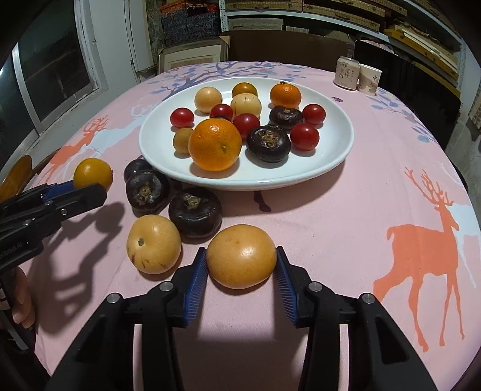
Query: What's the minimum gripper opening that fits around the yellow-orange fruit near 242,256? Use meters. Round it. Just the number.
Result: 0.04
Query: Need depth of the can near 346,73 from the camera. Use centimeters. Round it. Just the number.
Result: 33
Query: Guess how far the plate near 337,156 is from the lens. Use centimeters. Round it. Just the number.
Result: 14
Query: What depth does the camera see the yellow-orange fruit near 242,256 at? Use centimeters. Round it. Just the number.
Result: 10
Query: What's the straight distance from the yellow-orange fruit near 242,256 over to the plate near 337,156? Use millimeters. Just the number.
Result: 119
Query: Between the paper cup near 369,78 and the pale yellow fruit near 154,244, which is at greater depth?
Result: paper cup
